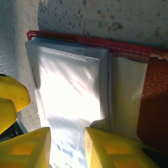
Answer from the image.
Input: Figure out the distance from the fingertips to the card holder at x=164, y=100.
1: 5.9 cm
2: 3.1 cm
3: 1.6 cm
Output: 1
